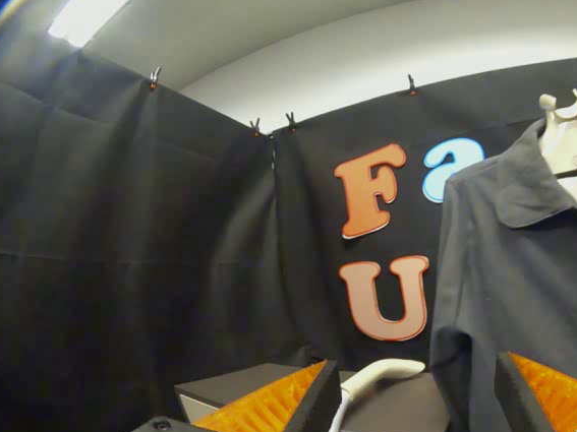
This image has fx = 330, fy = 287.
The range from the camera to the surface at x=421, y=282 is 1.01m.
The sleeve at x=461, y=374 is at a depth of 0.34m.
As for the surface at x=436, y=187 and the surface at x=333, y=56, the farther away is the surface at x=333, y=56.
